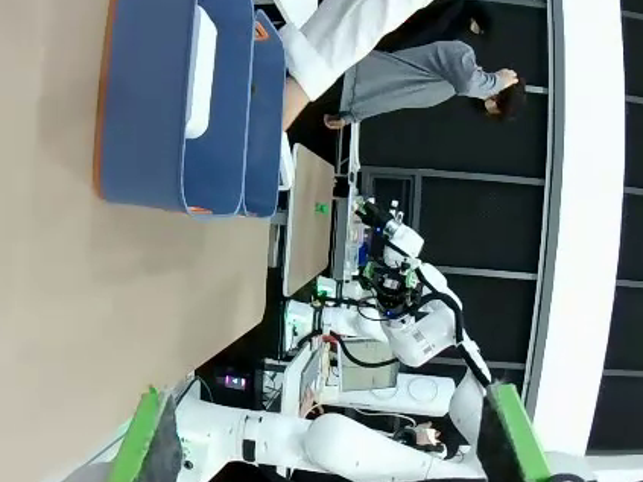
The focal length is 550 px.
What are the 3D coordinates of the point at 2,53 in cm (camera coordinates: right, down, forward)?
(-23.6, -14.2, 34.6)

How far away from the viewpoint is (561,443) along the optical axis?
13.166ft

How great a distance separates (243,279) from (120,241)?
51.3 cm

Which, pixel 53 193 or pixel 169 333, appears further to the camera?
pixel 169 333

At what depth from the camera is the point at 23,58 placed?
1.221 ft

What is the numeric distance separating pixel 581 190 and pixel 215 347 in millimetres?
3971

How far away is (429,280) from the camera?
1.29m

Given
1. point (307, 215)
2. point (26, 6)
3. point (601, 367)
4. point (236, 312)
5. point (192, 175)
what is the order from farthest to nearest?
point (601, 367) → point (307, 215) → point (236, 312) → point (192, 175) → point (26, 6)

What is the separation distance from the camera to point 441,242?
4537 millimetres

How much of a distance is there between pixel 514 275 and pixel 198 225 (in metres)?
4.01

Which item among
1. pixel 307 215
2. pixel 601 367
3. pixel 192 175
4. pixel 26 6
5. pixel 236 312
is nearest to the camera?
pixel 26 6

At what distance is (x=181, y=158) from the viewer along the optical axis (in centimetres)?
47.5

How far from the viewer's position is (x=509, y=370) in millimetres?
4343

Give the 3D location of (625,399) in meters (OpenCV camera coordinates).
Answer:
(2.518, 1.274, 3.925)

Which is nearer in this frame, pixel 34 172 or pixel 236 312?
pixel 34 172

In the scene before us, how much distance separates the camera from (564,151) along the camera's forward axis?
13.568 ft

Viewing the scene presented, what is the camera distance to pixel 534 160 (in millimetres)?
4326

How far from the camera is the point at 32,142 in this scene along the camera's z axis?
397mm

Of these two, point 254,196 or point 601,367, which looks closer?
point 254,196

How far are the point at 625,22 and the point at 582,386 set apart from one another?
123.87 inches

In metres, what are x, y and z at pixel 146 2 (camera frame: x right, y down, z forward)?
(-0.171, -0.236, 0.488)

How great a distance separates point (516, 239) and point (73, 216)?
14.235ft

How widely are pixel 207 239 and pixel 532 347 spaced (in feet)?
13.06
